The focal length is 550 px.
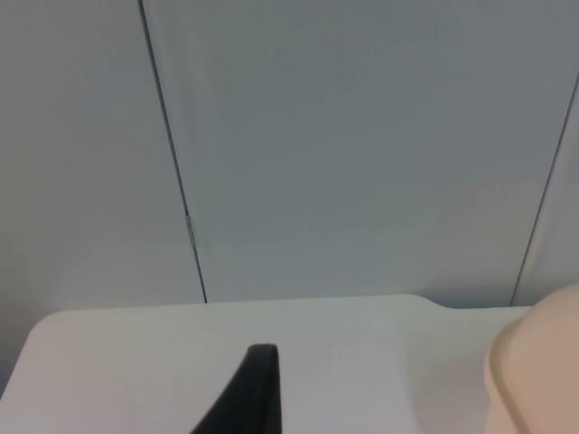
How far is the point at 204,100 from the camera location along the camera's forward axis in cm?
53.6

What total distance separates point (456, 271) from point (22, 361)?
53.8 centimetres

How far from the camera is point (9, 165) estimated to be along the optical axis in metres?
0.578

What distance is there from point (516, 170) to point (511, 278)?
0.172 m

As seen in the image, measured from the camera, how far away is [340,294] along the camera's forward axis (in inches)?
28.42

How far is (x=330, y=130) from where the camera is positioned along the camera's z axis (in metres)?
0.561

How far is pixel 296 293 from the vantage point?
71.8 cm

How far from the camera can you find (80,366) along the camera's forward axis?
0.656 metres

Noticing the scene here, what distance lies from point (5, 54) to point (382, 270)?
46.7 cm

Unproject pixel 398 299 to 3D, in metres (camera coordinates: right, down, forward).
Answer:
(0.138, 0.095, 0.725)

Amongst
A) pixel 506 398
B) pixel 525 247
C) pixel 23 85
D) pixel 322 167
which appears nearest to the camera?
pixel 506 398

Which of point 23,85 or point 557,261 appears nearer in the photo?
point 23,85

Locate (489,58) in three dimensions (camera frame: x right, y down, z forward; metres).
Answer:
(0.182, -0.156, 0.517)

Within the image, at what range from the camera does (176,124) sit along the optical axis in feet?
1.812

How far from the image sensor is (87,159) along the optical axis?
1.892ft

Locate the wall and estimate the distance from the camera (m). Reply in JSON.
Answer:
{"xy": [362, 136], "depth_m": 0.567}

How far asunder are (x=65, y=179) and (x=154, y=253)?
13.3 cm

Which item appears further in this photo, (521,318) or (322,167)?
(322,167)
